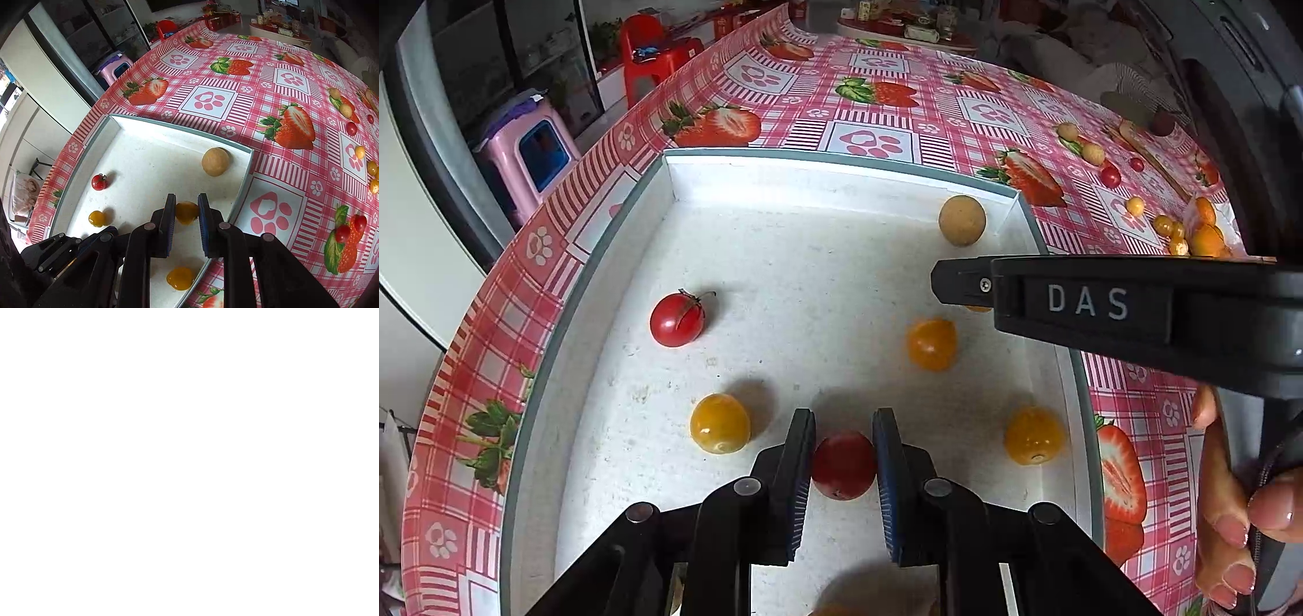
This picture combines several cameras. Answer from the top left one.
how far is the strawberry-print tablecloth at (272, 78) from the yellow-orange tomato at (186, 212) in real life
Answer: 26.4 cm
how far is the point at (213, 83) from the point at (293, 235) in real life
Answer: 25.2 cm
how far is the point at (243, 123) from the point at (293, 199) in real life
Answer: 11.0 cm
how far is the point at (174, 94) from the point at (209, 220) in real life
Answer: 21.8 cm
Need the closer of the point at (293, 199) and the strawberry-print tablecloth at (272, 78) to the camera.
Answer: The point at (293, 199)
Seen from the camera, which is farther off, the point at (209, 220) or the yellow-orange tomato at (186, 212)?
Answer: The yellow-orange tomato at (186, 212)
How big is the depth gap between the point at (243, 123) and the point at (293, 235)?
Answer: 7.1 cm
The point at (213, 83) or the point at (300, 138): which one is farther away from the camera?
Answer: The point at (213, 83)
